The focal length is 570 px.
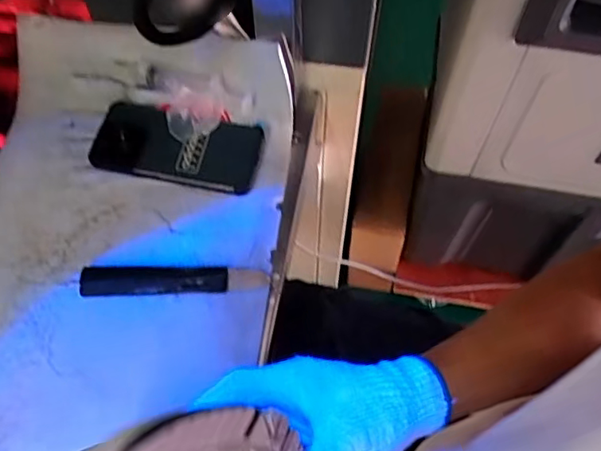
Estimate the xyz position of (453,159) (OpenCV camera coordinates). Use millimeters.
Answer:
(227, -97, 841)

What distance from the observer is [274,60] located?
55.3cm

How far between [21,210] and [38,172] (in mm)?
45

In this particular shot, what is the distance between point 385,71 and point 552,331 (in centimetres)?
80.4

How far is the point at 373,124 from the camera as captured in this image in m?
1.20

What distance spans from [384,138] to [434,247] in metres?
0.27

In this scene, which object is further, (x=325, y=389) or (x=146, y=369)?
(x=146, y=369)

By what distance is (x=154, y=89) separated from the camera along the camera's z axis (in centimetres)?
59.3

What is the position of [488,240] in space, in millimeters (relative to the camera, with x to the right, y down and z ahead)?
(354, 28, 1061)

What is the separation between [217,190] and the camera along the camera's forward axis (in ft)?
1.84

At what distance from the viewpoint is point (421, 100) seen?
3.957 feet

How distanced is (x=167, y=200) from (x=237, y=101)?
0.407 feet

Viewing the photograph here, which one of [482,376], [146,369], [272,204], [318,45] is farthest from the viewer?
[318,45]

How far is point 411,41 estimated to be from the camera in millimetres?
1136

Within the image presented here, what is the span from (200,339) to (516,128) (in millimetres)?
507

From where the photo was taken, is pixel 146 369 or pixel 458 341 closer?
pixel 458 341

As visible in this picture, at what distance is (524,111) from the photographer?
2.386 ft

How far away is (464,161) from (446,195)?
112 millimetres

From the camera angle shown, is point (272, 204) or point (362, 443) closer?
point (362, 443)

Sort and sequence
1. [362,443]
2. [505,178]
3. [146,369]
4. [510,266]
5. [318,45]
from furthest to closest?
[510,266] > [505,178] > [318,45] > [146,369] > [362,443]

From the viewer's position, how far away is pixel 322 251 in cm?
87.8

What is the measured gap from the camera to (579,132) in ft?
2.42

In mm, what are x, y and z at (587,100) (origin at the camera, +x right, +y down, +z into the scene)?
(352, -153, 693)
